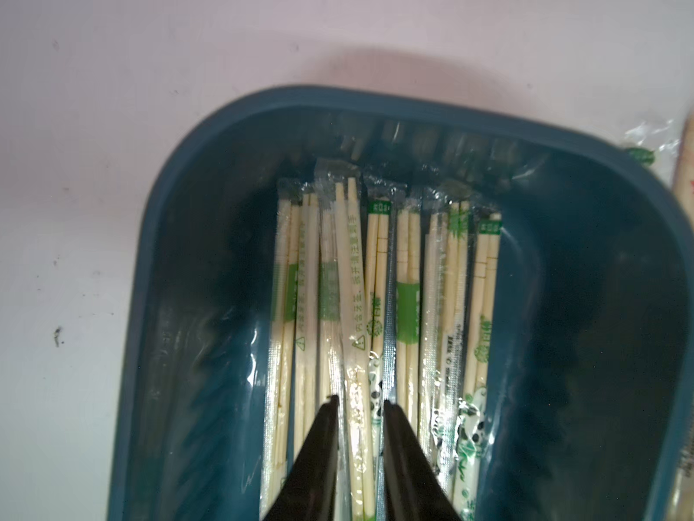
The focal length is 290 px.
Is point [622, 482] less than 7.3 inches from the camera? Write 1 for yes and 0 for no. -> 1
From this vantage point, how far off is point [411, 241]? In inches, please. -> 5.5 inches or so.
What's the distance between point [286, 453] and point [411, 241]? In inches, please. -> 4.7 inches or so.
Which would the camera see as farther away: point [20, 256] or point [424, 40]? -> I think point [20, 256].
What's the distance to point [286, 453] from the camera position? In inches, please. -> It's about 6.0 inches away.
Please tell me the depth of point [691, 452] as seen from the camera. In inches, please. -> It's roughly 5.3 inches from the lens.
